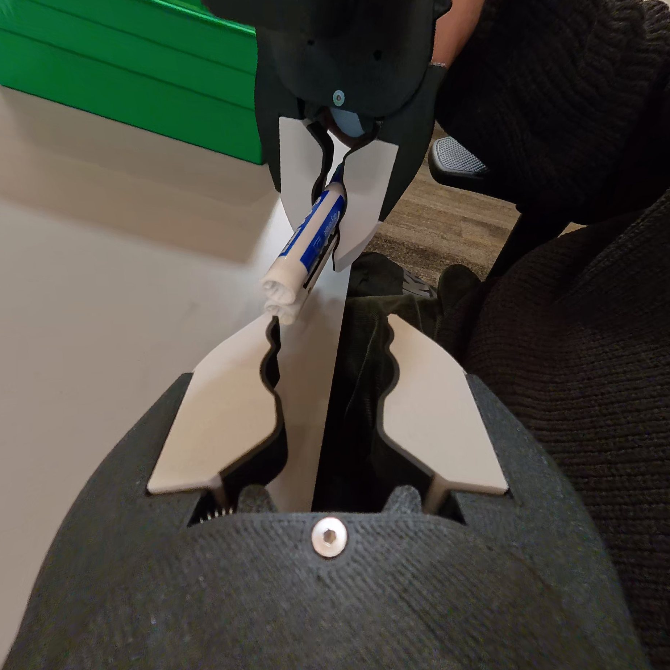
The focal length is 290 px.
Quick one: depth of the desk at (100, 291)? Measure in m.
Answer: 0.196
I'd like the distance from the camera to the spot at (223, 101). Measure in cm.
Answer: 25.9
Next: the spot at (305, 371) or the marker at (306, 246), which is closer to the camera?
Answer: marker at (306, 246)
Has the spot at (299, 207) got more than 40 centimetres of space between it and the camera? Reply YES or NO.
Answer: NO
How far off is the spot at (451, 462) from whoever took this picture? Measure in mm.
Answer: 66
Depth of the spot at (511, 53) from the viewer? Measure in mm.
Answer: 186
